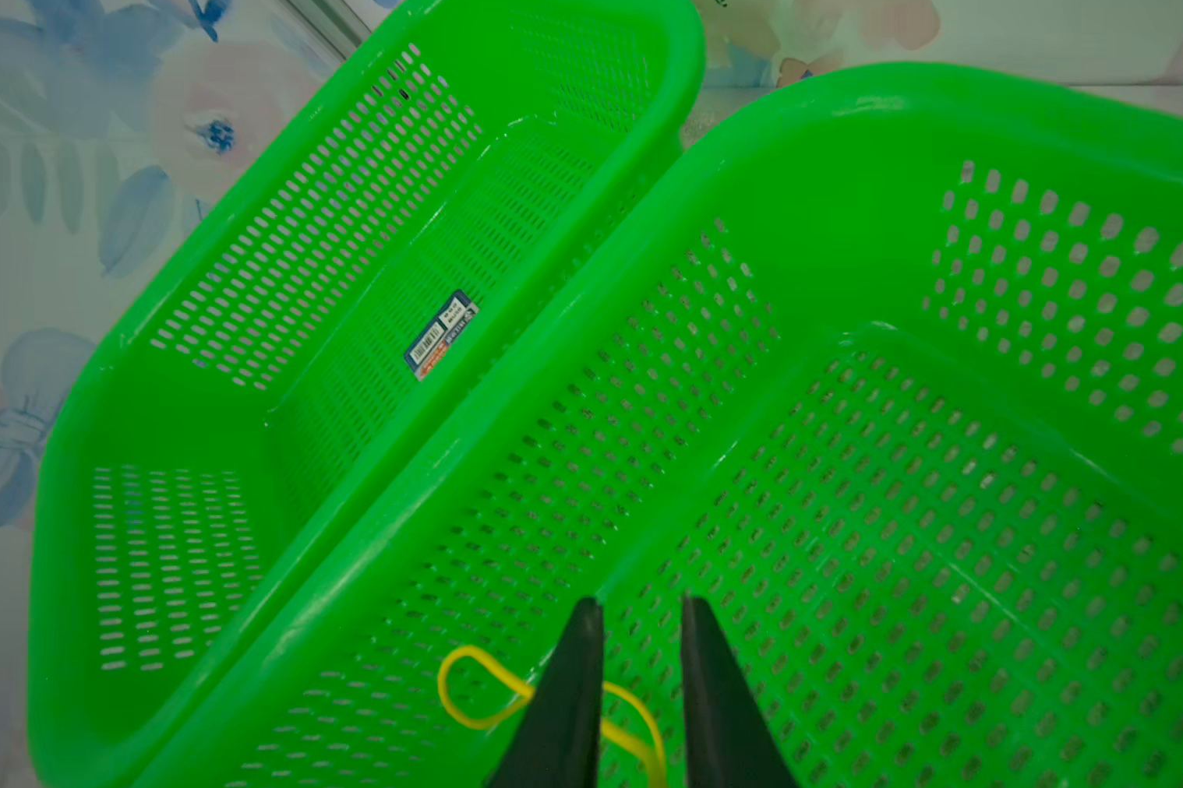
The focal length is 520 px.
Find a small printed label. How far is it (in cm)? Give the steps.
Position in the image: (457, 307)
Opposite edges: (412, 370), (468, 298)
Size in pixels = √((468 − 412)² + (370 − 298)²) = 91 px
Real size ≈ 5.6 cm
Distance from the camera = focal length × real size / size in pixels = 520 × 5.6 / 91 = 32.0 cm
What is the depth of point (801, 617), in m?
0.192
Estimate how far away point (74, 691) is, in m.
0.200
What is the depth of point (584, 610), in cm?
8.8
